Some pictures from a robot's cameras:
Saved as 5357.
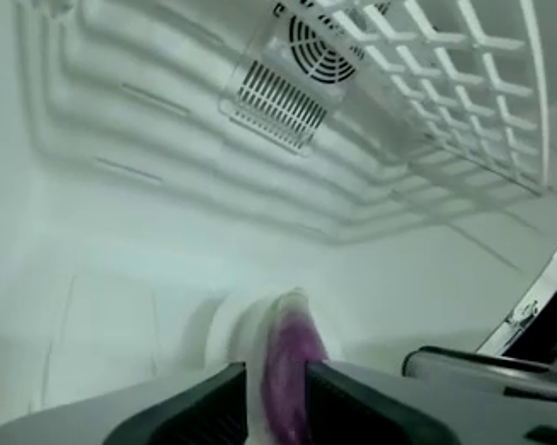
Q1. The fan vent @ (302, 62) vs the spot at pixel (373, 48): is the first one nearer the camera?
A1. No

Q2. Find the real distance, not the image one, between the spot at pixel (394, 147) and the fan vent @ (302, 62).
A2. 17.0 centimetres

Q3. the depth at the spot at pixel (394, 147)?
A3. 30.7 centimetres

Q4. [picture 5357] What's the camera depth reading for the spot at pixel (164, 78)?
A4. 17.3 centimetres

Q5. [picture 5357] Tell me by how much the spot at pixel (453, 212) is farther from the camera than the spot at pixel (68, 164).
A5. 8.6 centimetres

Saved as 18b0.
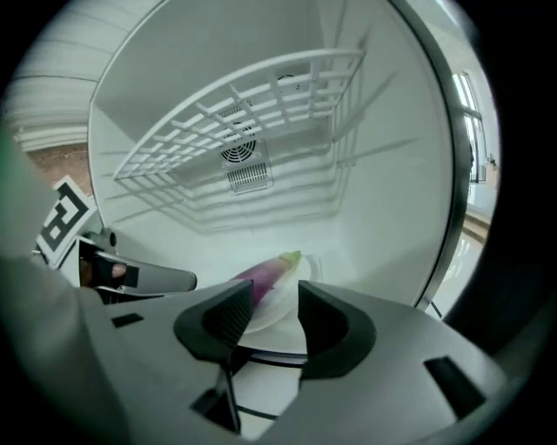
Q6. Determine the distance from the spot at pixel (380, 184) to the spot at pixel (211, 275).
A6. 33.2 centimetres

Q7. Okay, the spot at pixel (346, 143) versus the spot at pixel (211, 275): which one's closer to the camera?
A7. The spot at pixel (346, 143)

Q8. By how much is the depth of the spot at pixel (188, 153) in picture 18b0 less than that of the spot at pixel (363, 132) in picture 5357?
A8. 8.6 centimetres

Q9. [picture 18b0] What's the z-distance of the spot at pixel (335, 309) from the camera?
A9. 6.2 centimetres

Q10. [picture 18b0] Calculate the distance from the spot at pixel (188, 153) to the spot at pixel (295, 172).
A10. 20.2 centimetres

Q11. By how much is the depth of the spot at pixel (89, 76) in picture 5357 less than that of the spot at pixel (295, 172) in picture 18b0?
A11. 10.1 centimetres

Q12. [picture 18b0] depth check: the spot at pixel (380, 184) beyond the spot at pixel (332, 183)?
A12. No

